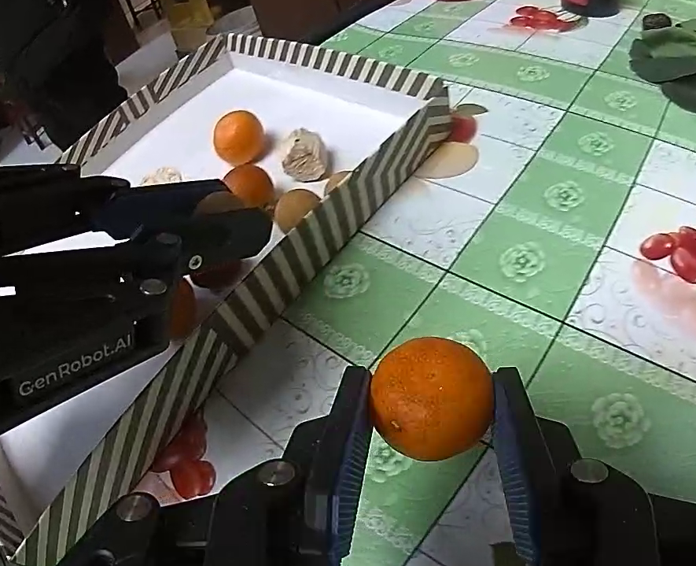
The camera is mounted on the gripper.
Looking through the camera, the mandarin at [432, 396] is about 10.4 cm away.
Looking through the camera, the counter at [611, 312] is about 17.8 cm away.
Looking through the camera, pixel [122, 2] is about 354.4 cm away.
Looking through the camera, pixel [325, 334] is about 21.3 cm away.
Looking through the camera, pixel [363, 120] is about 29.8 cm away.
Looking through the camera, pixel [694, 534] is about 5.5 cm away.
